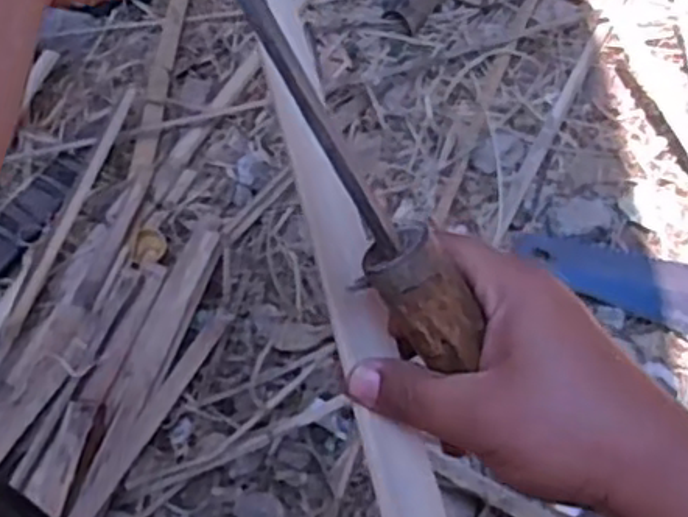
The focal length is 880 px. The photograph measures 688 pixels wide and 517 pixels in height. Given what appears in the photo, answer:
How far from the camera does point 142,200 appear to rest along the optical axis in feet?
2.92

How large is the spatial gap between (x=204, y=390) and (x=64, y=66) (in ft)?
1.38

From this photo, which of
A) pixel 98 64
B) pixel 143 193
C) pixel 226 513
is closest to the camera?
pixel 226 513

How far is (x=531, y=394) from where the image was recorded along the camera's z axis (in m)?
0.33

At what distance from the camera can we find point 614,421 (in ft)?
1.06

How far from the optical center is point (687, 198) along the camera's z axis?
0.89m

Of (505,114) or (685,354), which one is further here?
(505,114)

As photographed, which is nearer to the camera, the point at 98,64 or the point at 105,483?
the point at 105,483

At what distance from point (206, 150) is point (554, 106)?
0.38 m

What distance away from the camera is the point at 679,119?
36.78 inches

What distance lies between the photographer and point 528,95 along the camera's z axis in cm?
96.0

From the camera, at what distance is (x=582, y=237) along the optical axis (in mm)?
874

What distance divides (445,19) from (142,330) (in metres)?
0.49

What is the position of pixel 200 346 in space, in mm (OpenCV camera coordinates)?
(-133, 79, 845)

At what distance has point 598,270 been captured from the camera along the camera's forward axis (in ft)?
2.81

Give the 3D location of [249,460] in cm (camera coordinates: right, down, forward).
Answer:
(-8.2, 17.4, 81.0)

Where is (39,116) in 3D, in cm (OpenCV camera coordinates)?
(-33.0, -15.7, 96.2)

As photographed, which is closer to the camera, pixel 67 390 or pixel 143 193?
pixel 67 390

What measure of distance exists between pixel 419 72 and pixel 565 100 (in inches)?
6.54

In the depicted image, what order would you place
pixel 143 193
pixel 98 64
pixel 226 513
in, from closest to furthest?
1. pixel 226 513
2. pixel 143 193
3. pixel 98 64

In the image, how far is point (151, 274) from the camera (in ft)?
2.77

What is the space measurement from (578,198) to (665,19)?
0.27m

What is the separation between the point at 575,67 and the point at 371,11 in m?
0.25
